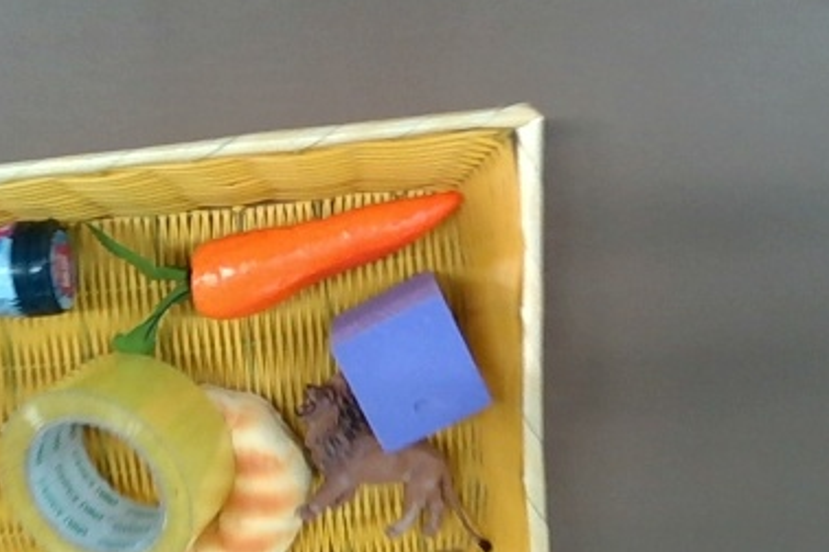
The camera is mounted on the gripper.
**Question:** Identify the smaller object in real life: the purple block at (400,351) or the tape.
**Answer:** the purple block

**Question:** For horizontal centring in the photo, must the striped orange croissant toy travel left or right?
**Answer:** right

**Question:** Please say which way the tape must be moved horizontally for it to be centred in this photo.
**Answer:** right

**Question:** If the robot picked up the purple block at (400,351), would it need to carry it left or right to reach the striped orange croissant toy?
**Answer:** left

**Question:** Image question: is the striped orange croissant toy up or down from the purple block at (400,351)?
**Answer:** down

